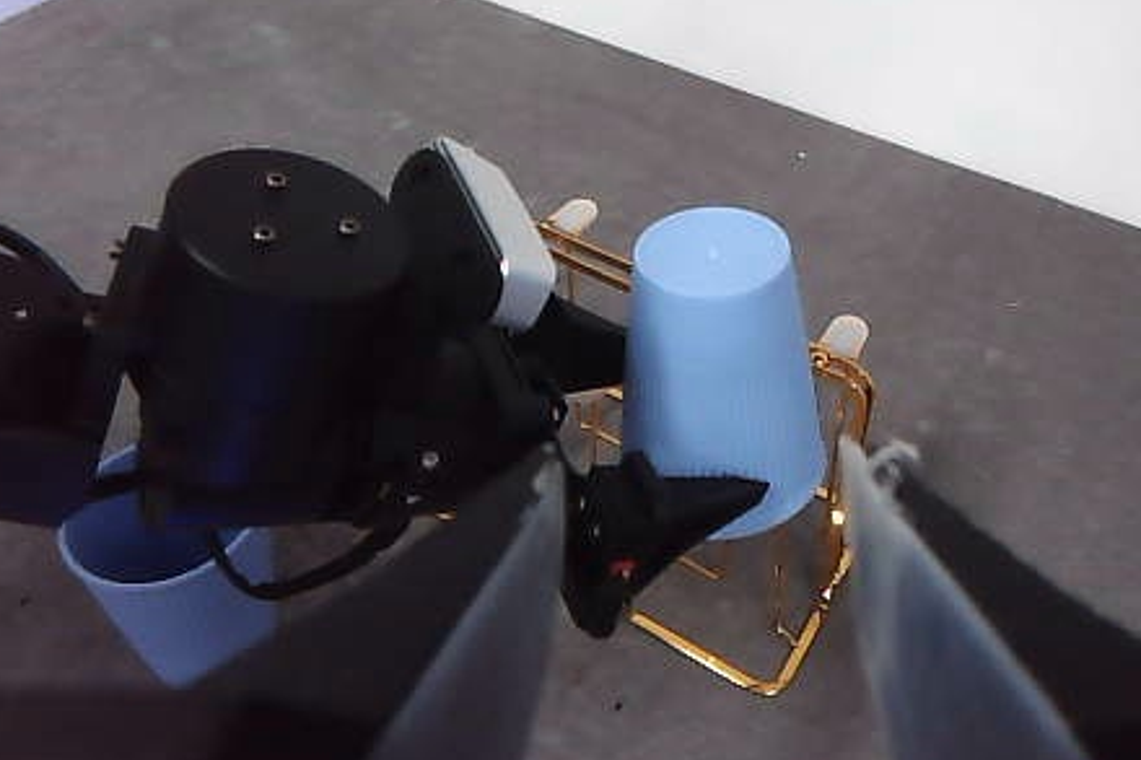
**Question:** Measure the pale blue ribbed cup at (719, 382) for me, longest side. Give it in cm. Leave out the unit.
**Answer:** 10.2

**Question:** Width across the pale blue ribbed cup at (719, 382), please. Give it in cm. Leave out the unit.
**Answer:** 5.7

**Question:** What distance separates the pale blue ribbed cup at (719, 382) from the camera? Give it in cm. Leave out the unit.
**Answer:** 34.4

